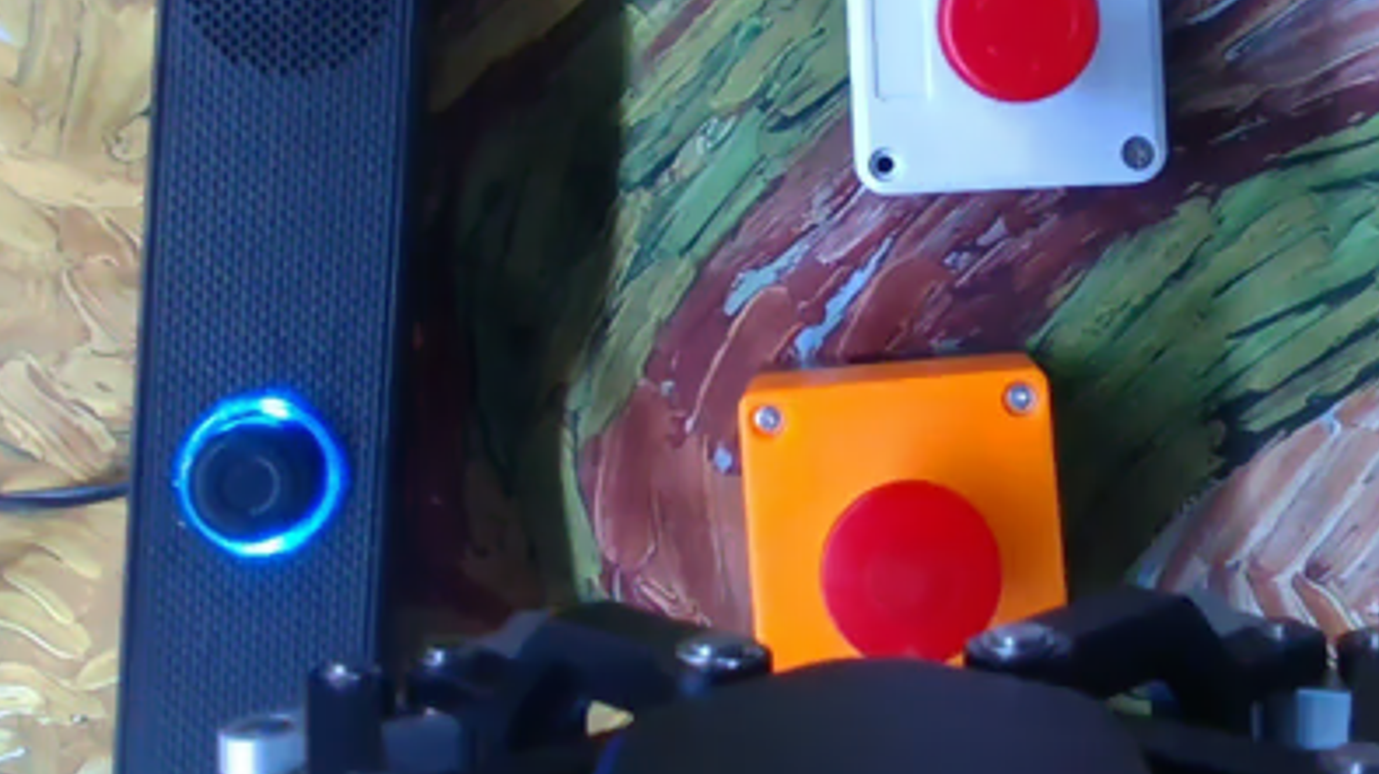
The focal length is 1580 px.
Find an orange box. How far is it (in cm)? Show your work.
Position in the image: (897, 534)
Edge pixels: (750, 524), (1056, 498)
Apparent size = √((1056 - 750)² + (524 - 498)²) = 307 px
Physical size ≈ 7.1 cm
Distance = focal length · physical size / apparent size = 1580 · 7.1 / 307 = 36.5 cm
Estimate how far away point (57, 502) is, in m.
0.417
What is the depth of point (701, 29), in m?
0.422
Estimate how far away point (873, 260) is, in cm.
42.3
